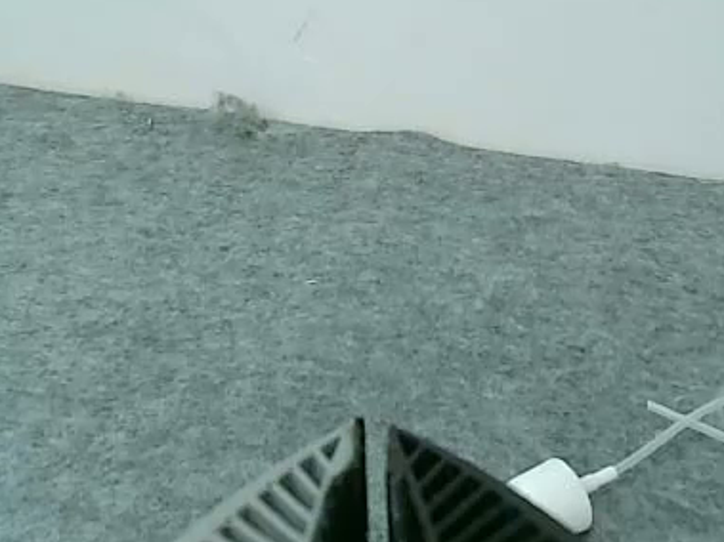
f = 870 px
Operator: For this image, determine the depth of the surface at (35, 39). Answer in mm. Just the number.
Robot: 592
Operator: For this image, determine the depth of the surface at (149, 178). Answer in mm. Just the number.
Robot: 504
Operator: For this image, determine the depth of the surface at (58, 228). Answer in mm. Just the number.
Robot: 467
